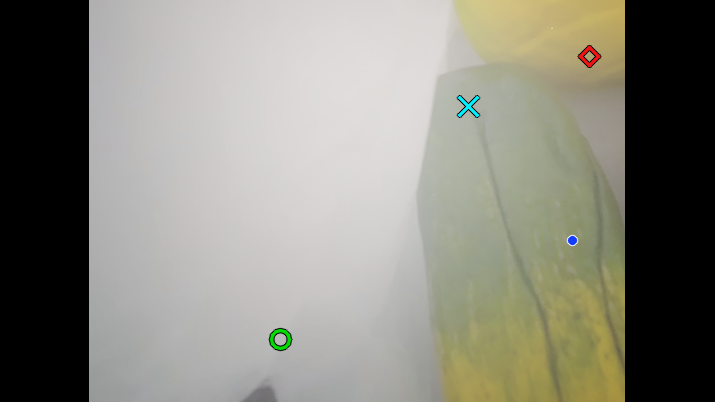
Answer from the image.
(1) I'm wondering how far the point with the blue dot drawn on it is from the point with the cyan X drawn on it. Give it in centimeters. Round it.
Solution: Roughly 4 cm in a straight line.
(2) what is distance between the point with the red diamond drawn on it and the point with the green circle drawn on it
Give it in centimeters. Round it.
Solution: 12 cm
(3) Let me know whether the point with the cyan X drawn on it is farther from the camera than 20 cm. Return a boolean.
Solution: False
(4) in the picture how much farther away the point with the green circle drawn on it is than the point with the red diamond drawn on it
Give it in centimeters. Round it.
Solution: 5 cm farther.
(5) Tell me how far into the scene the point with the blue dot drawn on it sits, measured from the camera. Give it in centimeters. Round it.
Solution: Somewhere near 9 cm.
